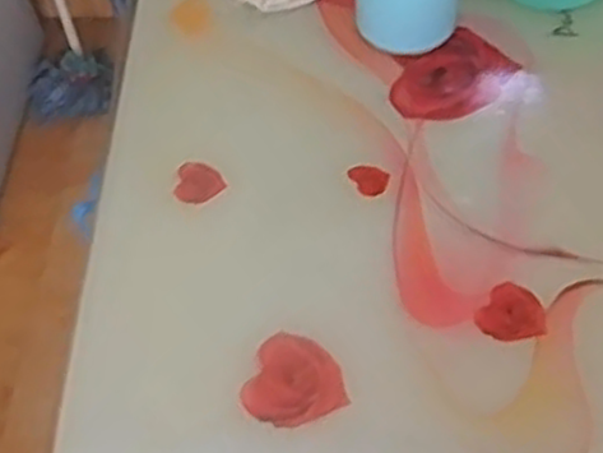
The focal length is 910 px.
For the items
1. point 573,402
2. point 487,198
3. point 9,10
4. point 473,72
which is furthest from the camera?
point 9,10

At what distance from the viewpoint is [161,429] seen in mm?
1043

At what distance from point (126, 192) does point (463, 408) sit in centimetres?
52.8

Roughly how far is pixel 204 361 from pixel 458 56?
568 millimetres

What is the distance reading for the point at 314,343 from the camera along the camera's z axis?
1074 mm

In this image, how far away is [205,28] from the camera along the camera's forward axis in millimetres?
1361

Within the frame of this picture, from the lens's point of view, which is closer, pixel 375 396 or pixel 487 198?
pixel 375 396

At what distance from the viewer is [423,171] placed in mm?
1188

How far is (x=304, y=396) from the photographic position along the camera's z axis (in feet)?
3.437

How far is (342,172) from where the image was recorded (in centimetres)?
120.2

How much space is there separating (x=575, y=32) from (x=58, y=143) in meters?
1.349

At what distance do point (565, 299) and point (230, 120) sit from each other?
0.514 m

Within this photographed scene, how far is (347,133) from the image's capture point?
49.06 inches

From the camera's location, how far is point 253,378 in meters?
1.069

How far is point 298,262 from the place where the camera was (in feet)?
3.690

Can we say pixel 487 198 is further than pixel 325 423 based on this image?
Yes

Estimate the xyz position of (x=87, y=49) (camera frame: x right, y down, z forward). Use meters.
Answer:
(-0.482, -0.397, 2.082)

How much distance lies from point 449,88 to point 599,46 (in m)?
0.221

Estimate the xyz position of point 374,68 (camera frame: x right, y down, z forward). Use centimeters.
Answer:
(10.4, -22.4, 130.9)

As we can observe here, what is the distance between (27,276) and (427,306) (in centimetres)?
119.8

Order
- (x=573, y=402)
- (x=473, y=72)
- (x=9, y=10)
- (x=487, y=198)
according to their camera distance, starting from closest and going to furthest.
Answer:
1. (x=573, y=402)
2. (x=487, y=198)
3. (x=473, y=72)
4. (x=9, y=10)

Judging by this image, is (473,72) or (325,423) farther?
(473,72)

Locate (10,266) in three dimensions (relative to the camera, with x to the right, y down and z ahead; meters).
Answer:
(-0.639, 0.088, 1.998)
